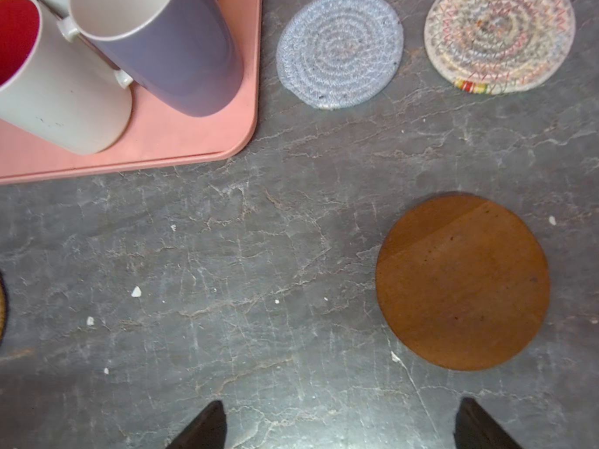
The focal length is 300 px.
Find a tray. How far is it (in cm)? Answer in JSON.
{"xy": [29, 161], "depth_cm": 29.4}
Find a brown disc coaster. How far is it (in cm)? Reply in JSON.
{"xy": [463, 272], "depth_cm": 20.0}
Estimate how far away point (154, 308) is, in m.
0.245
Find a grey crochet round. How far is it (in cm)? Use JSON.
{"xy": [340, 44], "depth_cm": 24.8}
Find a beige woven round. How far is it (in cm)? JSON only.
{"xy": [498, 42], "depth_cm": 22.6}
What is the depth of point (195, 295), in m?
0.240
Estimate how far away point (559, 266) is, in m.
0.199
